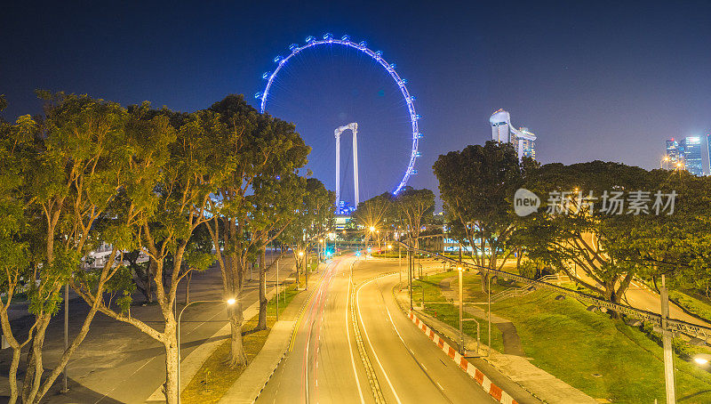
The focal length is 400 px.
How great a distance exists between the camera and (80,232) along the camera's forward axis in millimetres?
19875

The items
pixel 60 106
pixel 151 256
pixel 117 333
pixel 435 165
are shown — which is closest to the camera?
pixel 60 106

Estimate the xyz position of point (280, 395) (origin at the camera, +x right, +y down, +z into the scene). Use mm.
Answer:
(-4496, 11571, 23922)

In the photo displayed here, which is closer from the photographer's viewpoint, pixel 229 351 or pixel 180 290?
pixel 229 351

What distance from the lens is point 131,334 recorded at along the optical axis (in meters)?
38.9

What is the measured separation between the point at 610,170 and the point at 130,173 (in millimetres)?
33922

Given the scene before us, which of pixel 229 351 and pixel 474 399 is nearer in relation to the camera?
pixel 474 399

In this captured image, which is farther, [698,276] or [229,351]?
[229,351]

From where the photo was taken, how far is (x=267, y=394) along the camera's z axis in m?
24.2

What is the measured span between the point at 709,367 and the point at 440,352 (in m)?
18.0

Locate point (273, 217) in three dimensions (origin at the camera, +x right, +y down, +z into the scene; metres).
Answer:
(-6.02, 1.14, 29.27)

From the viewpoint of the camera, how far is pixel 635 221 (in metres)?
27.7

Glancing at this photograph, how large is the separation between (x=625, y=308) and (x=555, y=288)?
6064mm

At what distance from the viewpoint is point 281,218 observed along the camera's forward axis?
3228 cm

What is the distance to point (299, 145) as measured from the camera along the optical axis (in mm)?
32562

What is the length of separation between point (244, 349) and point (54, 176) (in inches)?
878

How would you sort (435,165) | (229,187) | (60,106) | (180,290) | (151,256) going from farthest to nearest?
(180,290) → (435,165) → (229,187) → (151,256) → (60,106)

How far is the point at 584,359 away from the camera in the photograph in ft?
96.4

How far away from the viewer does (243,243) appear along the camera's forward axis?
30656 mm

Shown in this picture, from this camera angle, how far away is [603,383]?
2517 centimetres

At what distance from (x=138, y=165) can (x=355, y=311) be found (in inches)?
1368

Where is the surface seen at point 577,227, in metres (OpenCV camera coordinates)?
(18.29, 2.09, 32.97)

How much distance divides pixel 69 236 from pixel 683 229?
109 feet
